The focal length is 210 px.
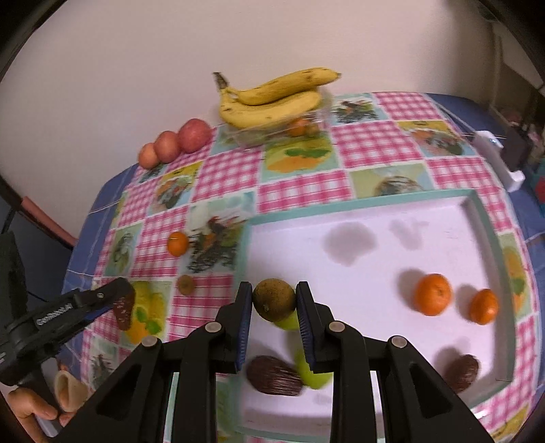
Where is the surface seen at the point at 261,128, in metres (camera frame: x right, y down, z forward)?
(-0.016, -0.162, 0.293)

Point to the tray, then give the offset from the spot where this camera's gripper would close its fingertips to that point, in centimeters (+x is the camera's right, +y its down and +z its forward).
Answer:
(358,273), offset (8.6, 0.3, 6.7)

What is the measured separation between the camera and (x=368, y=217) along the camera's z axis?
22.0 centimetres

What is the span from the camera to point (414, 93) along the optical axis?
0.31 m

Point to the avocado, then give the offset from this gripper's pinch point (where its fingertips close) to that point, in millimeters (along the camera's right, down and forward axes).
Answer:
(123, 312), offset (-153, 44, 36)

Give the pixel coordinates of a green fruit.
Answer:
(313, 375)

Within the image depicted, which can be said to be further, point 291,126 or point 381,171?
point 291,126

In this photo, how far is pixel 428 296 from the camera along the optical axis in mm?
135

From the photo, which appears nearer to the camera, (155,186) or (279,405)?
(279,405)

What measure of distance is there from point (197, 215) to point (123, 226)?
0.784 ft

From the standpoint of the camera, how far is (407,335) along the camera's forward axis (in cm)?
14.9

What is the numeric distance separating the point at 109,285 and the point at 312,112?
0.34 m

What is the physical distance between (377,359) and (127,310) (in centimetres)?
22.0

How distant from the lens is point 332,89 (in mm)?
363

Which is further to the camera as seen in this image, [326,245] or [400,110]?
[400,110]

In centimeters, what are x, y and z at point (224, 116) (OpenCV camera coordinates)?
(-7.7, -19.3, 29.8)

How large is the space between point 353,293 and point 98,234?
0.61 metres

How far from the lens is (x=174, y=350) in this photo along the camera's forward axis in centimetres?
6.9

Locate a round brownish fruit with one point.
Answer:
(274, 300)

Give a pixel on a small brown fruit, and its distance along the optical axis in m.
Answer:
(186, 285), 0.238 m

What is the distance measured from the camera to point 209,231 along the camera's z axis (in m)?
0.29

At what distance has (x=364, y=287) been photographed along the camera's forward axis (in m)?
0.19
